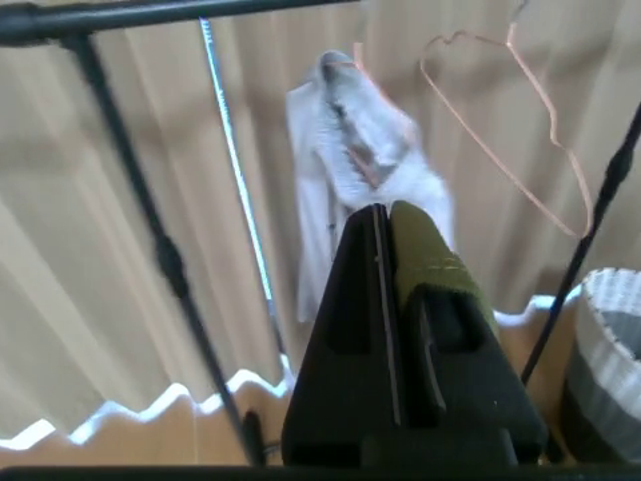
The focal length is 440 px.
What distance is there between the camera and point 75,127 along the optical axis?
2.342 ft

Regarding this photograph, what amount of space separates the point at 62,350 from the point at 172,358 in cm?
25.9

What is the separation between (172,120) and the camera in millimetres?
763

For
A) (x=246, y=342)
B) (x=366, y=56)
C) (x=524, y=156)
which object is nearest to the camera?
(x=366, y=56)

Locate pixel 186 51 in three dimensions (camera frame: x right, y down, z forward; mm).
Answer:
(-194, -275, 648)

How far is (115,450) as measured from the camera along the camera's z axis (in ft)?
4.08

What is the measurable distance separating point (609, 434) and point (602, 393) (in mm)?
111

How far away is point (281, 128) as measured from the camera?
76.1 centimetres

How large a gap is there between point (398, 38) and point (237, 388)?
1.06 metres

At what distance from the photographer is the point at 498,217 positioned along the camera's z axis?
108.8cm

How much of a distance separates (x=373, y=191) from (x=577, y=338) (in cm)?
81.8

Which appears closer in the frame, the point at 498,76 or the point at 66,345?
the point at 498,76

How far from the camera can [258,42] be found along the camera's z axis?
0.66 m

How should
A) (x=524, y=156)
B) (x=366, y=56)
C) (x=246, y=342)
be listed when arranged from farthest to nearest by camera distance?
1. (x=246, y=342)
2. (x=524, y=156)
3. (x=366, y=56)

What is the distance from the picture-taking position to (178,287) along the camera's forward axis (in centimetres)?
59.9

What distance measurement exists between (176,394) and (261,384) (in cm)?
24.7

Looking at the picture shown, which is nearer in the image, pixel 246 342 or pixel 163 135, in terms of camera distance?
pixel 163 135

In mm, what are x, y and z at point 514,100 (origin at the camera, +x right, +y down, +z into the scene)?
(399, -287, 864)

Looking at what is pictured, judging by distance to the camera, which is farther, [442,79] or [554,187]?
[554,187]

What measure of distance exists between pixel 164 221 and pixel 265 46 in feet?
1.35

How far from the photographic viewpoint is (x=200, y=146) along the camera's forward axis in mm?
748

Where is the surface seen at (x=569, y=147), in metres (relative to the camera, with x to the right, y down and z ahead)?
(0.584, -0.218, 0.977)

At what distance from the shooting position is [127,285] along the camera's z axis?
1.01m
